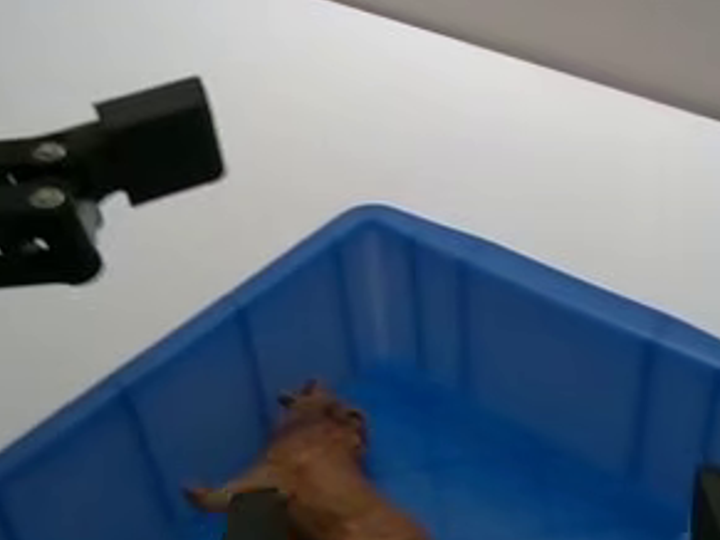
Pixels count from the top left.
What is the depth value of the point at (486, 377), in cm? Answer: That's 36.2 cm.
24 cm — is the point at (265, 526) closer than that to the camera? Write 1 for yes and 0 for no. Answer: 1
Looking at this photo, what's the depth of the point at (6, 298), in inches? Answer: Estimated at 18.2 in.
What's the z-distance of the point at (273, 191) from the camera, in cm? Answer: I'd estimate 51.1 cm.
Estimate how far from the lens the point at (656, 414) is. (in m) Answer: I'd say 0.311 m.
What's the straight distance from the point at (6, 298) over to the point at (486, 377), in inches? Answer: My estimate is 9.1 in.
